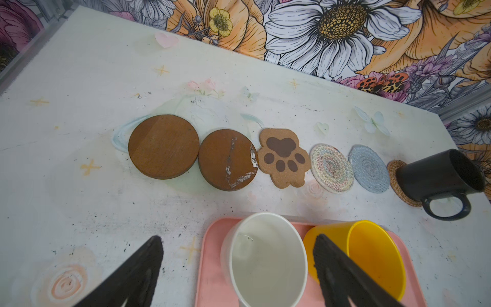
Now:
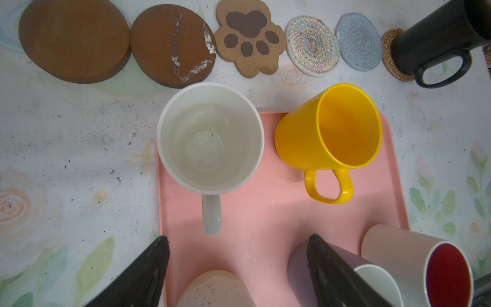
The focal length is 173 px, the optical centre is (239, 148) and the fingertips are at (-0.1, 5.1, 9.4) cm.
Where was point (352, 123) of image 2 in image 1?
[376, 253]
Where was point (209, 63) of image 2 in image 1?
[252, 175]
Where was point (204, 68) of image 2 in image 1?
[248, 178]
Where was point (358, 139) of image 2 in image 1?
[383, 271]
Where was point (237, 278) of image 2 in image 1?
out of view
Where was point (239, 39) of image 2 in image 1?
[275, 158]
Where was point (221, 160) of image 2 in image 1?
[254, 265]
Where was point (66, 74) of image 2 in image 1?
[150, 172]
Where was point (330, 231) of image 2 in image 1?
out of view
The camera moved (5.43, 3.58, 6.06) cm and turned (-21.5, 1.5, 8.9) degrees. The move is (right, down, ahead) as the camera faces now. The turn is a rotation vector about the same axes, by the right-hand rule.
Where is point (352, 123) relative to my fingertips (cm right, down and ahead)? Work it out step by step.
In image 1: (376, 253)
Lens distortion: small, but non-square pixels can throw off triangulation
Depth by eye ~ 20.4 cm
Right of the camera ~ 13.5 cm
Down from the camera ~ -2.7 cm
Offset = (right, down, depth) - fingertips = (13.5, -2.7, 20.4) - (-0.1, 5.1, 9.4) = (13.6, -7.8, 11.0) cm
If I closed now, would that point be between the fingertips? no
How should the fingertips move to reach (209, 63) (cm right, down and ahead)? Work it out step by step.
In image 1: (252, 175)
Lens distortion: small, but non-square pixels can throw off triangulation
Depth by eye ~ 23.9 cm
Right of the camera ~ -4.1 cm
Down from the camera ~ -10.9 cm
Offset = (right, down, depth) - fingertips = (-4.1, -10.9, 23.9) - (-0.1, 5.1, 9.4) = (-4.0, -16.0, 14.5) cm
If I closed now, would that point be between the fingertips? no
